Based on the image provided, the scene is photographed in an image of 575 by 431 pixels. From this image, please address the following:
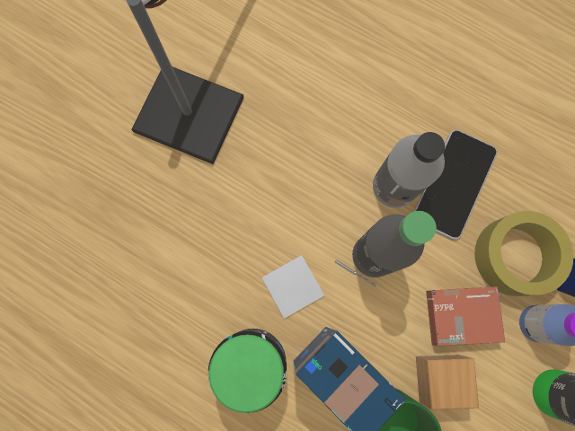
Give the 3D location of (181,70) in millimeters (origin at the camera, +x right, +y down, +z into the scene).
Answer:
(-151, -206, 715)

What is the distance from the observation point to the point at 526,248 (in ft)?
2.25

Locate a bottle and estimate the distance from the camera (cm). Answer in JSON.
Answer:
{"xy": [393, 243], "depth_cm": 50.3}

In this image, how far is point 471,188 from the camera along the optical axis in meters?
0.69

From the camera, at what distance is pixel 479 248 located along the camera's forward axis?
66.8cm

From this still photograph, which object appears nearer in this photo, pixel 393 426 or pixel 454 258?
pixel 393 426

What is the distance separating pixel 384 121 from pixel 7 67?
54.9 centimetres

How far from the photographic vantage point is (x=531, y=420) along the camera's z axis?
2.110ft

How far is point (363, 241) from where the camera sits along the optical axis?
1.933 ft

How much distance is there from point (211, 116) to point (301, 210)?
182 millimetres

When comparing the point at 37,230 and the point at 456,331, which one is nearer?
the point at 456,331

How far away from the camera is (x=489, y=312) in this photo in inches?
25.24

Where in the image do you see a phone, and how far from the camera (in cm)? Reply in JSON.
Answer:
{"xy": [457, 183], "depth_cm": 69.3}

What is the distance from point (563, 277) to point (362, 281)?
24.9cm

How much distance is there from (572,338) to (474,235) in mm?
174

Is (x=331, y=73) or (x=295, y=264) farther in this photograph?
(x=331, y=73)

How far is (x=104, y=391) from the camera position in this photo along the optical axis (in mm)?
646

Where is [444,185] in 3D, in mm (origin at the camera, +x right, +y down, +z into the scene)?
(215, -41, 692)

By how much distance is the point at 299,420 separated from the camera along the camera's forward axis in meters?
0.64
